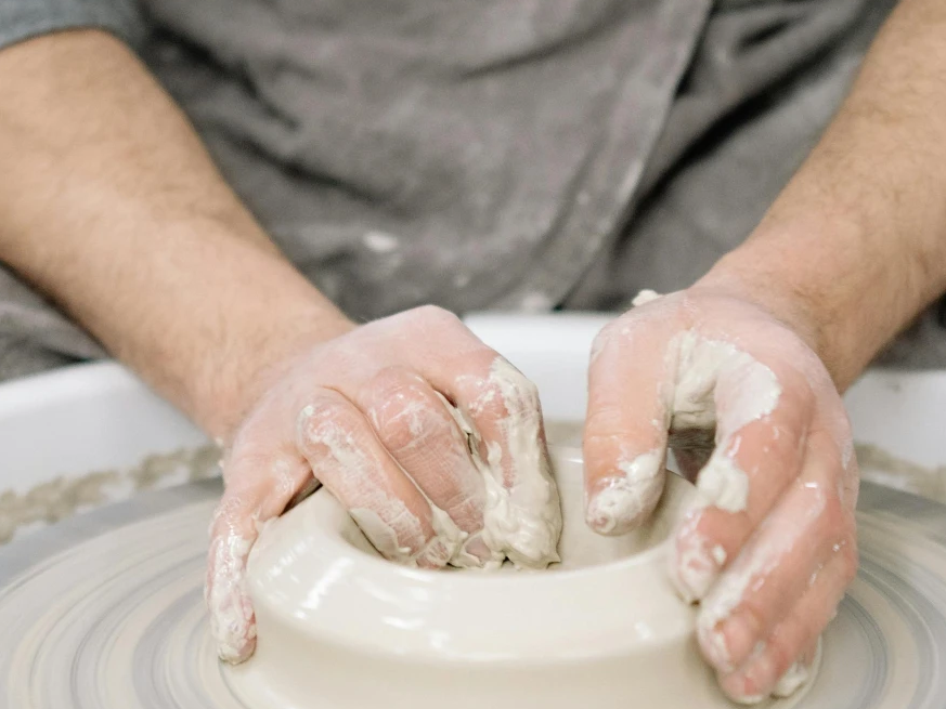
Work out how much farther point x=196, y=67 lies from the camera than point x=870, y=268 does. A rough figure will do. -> 172 mm
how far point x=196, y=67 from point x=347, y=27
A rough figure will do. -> 67 mm
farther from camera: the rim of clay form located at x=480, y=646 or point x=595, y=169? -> point x=595, y=169
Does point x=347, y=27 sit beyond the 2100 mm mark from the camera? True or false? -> false
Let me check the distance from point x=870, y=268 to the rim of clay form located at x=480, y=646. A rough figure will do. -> 218 mm
